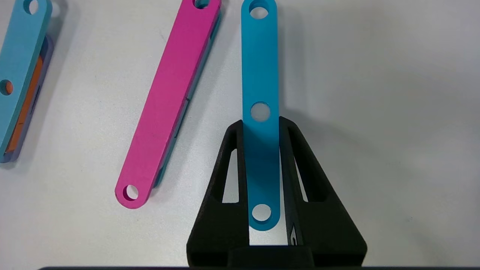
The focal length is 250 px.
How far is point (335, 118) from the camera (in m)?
0.133
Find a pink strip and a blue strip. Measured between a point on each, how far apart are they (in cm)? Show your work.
Pink strip: pixel (195, 20), depth ≈ 12.7 cm
Blue strip: pixel (259, 29), depth ≈ 12.0 cm
Gap across the image ≈ 3.4 cm
Depth gap = 12.7 - 12.0 = 0.7 cm
Distance = sqrt(gap across the image^2 + depth gap^2) = sqrt(3.4^2 + 0.7^2) = 3.5 cm
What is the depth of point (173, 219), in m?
0.148
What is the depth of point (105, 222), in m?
0.154
